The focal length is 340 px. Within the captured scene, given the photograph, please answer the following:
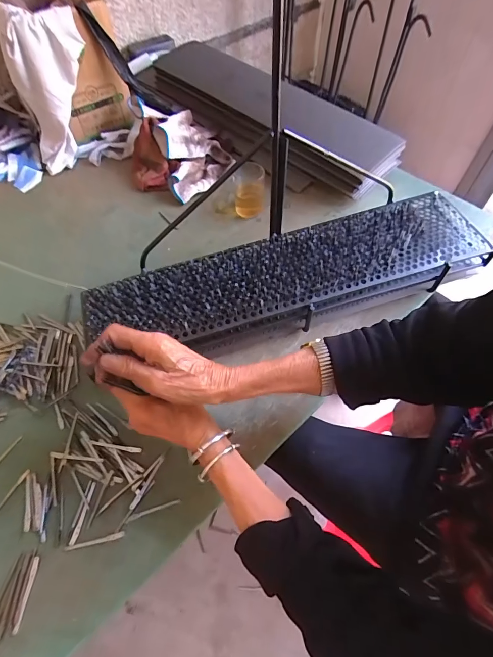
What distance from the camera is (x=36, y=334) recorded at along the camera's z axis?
545 mm

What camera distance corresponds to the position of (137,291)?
48.7cm

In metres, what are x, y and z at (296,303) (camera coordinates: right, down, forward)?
(0.069, -0.034, 0.472)

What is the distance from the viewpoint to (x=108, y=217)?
0.664m

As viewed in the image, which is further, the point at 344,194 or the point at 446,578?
the point at 344,194

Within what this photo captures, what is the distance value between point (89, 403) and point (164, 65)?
811 millimetres

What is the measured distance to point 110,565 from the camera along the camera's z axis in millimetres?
379

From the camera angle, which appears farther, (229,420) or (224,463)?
(229,420)

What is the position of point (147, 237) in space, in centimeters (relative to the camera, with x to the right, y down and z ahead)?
(-19.0, -17.5, 65.9)

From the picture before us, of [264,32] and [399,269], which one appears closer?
[399,269]

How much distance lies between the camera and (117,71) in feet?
2.346

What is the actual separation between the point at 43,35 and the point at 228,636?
131.4cm

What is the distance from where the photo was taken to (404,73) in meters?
1.027

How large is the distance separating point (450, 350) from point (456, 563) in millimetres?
248

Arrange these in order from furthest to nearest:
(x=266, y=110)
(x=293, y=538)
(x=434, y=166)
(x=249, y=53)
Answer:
1. (x=434, y=166)
2. (x=249, y=53)
3. (x=266, y=110)
4. (x=293, y=538)

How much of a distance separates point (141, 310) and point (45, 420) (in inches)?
7.93

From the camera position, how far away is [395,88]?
1085 mm

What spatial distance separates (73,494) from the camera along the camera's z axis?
0.419 meters

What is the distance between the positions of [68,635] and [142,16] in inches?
55.61

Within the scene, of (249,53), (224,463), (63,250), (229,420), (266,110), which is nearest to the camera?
(224,463)

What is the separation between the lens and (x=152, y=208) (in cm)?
68.6

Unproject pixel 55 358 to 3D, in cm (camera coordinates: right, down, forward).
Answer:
(-29.0, 4.6, 51.7)

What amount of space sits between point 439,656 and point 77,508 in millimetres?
380
